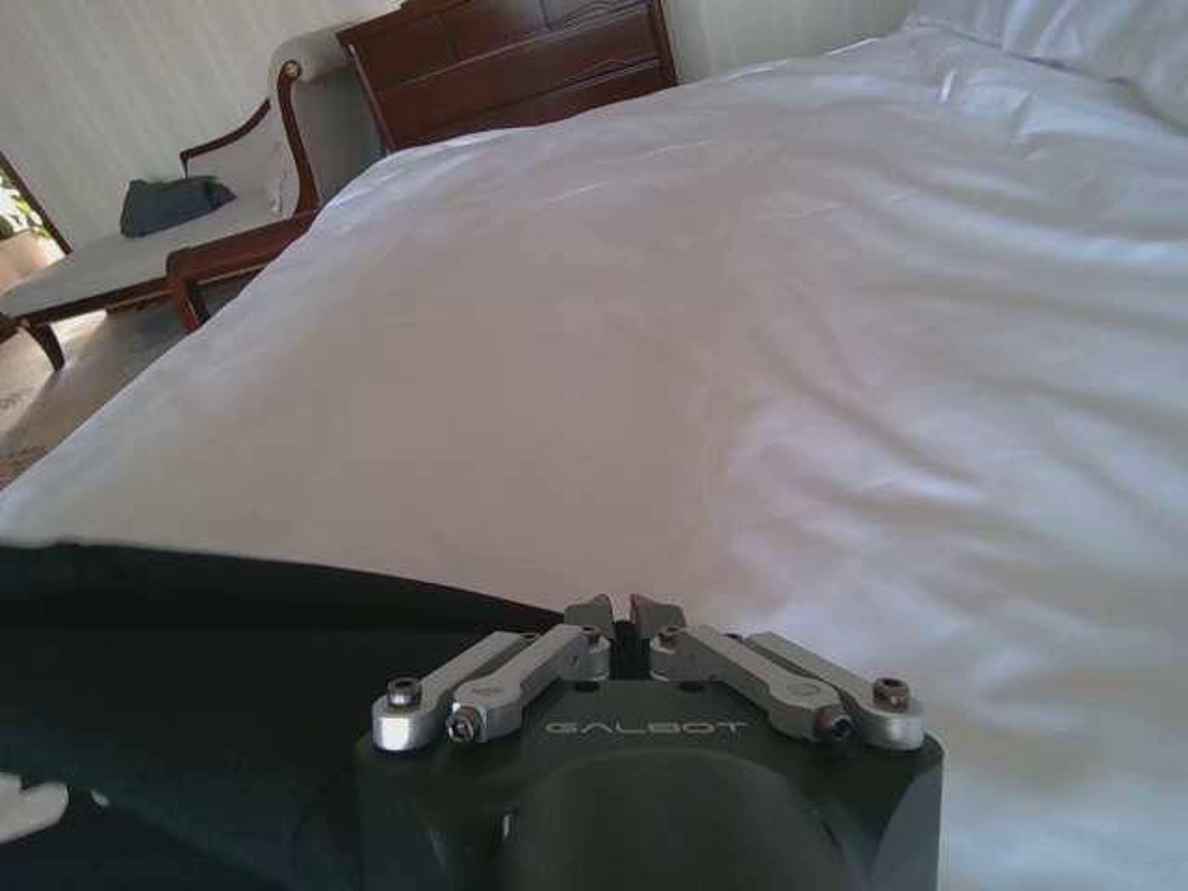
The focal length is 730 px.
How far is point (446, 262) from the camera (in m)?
0.781
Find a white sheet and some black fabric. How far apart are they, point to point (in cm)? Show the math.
White sheet: at (802, 351), depth ~ 45.3 cm
Black fabric: at (154, 205), depth ~ 318.4 cm
Gap in the image plane ~ 227.5 cm
Depth gap = 318.4 - 45.3 = 273.1 cm
Distance = sqrt(gap in the image plane**2 + depth gap**2) = sqrt(227.5**2 + 273.1**2) = 355.4 cm
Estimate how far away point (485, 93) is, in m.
2.677
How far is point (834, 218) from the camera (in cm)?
58.7
